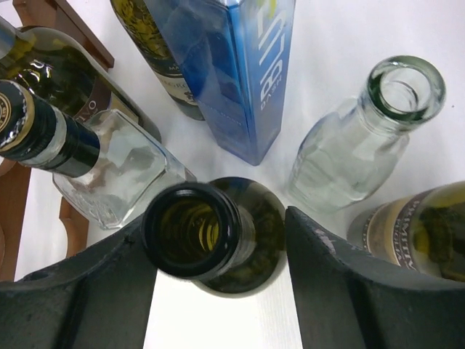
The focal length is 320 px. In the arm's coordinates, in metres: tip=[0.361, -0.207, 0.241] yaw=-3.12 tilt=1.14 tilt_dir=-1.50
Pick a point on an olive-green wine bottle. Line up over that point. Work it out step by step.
Olive-green wine bottle: pixel (231, 227)
Going straight down, the gripper lands at: (222, 214)
Offset right in the image: about 0.011 m
Offset up in the image: about -0.011 m
Image right, in the arm's axes = (cos(yaw), sin(yaw)) = (cos(-3.12), sin(-3.12)) = (-1.000, -0.022)
Image up, in the arm's axes = (-sin(yaw), cos(yaw)) = (0.022, -1.000)
Move = offset right * image right + offset up * image up = 0.011 * (-1.000, -0.022) + (-0.011) * (0.022, -1.000) = (-0.011, 0.011) m
Goal = tip + move = (0.361, -0.207) + (-0.011, 0.011) = (0.350, -0.196) m
Distance to move = sqrt((-0.011)^2 + 0.011^2) = 0.016 m
Lined up already (within 0.02 m)? 0.016 < 0.02, so yes
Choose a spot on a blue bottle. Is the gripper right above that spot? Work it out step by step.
Blue bottle: pixel (227, 35)
Going straight down, the gripper lands at: (222, 214)
Offset right in the image: about 0.006 m
Offset up in the image: about 0.081 m
Image right, in the arm's axes = (cos(yaw), sin(yaw)) = (cos(-3.12), sin(-3.12)) = (-1.000, -0.022)
Image up, in the arm's axes = (-sin(yaw), cos(yaw)) = (0.022, -1.000)
Move = offset right * image right + offset up * image up = 0.006 * (-1.000, -0.022) + 0.081 * (0.022, -1.000) = (-0.004, -0.081) m
Goal = tip + move = (0.361, -0.207) + (-0.004, -0.081) = (0.357, -0.288) m
Distance to move = sqrt((-0.004)^2 + (-0.081)^2) = 0.081 m
Lined up (within 0.02 m)? 0.081 >= 0.02, so no
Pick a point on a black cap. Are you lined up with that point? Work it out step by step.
Black cap: pixel (9, 120)
Going straight down, the gripper lands at: (222, 214)
Offset right in the image: about -0.072 m
Offset up in the image: about 0.031 m
Image right, in the arm's axes = (cos(yaw), sin(yaw)) = (cos(-3.12), sin(-3.12)) = (-1.000, -0.022)
Image up, in the arm's axes = (-sin(yaw), cos(yaw)) = (0.022, -1.000)
Move = offset right * image right + offset up * image up = -0.072 * (-1.000, -0.022) + 0.031 * (0.022, -1.000) = (0.073, -0.029) m
Goal = tip + move = (0.361, -0.207) + (0.073, -0.029) = (0.434, -0.236) m
Distance to move = sqrt(0.073^2 + (-0.029)^2) = 0.079 m
Lined up (within 0.02 m)? 0.079 >= 0.02, so no
